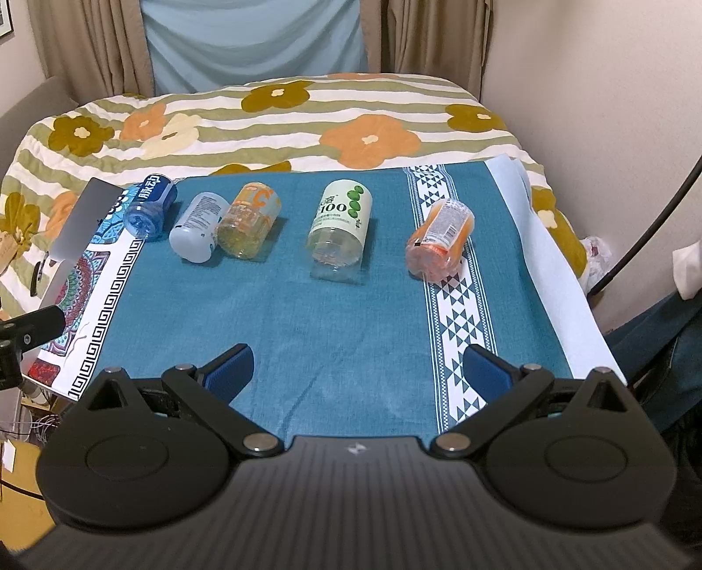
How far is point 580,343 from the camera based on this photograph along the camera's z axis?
247 millimetres

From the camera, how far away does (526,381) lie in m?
0.08

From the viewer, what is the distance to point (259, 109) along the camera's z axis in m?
1.01

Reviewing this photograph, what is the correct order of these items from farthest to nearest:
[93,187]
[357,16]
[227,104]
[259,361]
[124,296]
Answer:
[357,16] > [227,104] > [93,187] > [124,296] > [259,361]

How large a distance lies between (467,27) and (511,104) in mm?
455

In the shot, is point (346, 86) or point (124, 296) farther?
point (346, 86)

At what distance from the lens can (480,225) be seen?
416 mm

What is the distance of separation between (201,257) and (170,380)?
327 millimetres

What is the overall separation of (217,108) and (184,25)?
0.69 m

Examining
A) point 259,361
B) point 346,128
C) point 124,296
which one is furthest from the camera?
point 346,128

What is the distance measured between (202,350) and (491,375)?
0.988 feet

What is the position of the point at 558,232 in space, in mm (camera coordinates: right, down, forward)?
(406, -75, 563)

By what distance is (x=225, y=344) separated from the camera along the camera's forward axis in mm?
318

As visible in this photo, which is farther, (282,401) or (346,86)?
(346,86)

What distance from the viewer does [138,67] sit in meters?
1.15

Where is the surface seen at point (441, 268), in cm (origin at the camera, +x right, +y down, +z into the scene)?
(8.8, -0.1, 33.2)

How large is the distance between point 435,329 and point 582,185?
0.78 metres

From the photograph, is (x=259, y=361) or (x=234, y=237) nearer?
(x=259, y=361)

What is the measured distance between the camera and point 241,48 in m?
1.27

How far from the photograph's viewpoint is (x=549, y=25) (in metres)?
0.68

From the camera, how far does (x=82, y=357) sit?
0.29 metres

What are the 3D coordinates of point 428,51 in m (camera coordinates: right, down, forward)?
(0.334, -1.004, 1.239)

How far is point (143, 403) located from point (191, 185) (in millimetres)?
512
